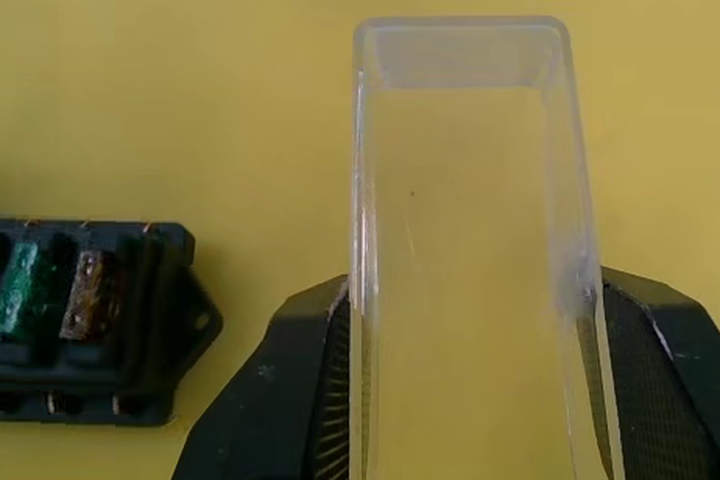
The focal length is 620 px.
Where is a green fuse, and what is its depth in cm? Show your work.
Position in the image: (21, 303)
Endpoints: (11, 336), (38, 247)
Span in pixels = sqrt((38 - 11)^2 + (336 - 247)^2) = 93 px
True span ≈ 2.0 cm
Depth = focal length * true span / span in pixels = 620 * 2.0 / 93 = 13.3 cm
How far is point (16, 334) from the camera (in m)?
0.131
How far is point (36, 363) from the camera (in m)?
0.133
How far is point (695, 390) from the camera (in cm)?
6.3
